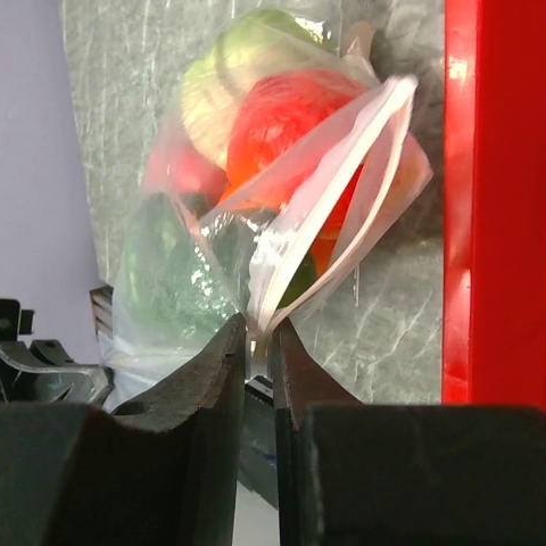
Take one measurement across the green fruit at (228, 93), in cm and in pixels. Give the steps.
Real size ≈ 8.8 cm
Opposite edges: (189, 136), (296, 21)
Size in pixels = √((296 - 189)² + (136 - 21)²) = 157 px
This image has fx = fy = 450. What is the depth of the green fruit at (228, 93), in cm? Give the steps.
Depth = focal length · real size / size in pixels = 450 · 8.8 / 157 = 25.2 cm
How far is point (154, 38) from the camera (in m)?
0.43
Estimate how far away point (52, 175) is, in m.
0.65
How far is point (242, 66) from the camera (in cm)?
23.7
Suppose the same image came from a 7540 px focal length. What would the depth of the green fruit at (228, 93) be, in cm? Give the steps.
Depth = focal length · real size / size in pixels = 7540 · 8.8 / 157 = 422.6 cm
